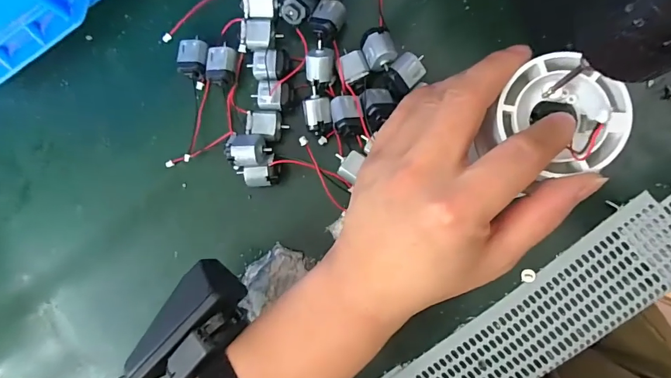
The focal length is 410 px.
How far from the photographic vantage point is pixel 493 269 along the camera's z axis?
17.6 cm

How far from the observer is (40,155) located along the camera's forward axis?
29.1 cm

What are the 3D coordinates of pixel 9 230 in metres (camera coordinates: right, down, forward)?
(-0.240, 0.030, 0.298)

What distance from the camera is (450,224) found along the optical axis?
15.1 centimetres

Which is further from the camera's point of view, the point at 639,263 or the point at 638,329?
the point at 638,329

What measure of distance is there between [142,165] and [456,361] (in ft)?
0.807

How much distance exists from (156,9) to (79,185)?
0.135 m

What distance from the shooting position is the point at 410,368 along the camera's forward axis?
0.846 ft

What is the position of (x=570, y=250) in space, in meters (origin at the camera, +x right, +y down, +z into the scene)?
(0.144, 0.037, 0.248)

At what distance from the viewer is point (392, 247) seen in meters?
0.176

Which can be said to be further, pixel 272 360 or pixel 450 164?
pixel 272 360

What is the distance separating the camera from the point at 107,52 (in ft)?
0.944

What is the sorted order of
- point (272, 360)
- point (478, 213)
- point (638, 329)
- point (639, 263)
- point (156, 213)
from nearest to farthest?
1. point (478, 213)
2. point (272, 360)
3. point (639, 263)
4. point (156, 213)
5. point (638, 329)

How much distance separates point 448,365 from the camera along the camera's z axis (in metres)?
0.254

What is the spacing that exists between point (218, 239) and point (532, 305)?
20.8cm

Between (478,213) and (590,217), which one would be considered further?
(590,217)

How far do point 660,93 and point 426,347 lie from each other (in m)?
0.213

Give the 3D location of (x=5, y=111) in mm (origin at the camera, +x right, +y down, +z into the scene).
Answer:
(-234, -55, 288)

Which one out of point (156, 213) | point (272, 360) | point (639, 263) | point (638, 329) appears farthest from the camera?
point (638, 329)

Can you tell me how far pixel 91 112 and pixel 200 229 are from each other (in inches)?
4.49

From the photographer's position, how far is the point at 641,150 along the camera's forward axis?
23.9cm

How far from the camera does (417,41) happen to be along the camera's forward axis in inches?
10.36

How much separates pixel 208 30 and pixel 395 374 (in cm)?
25.8
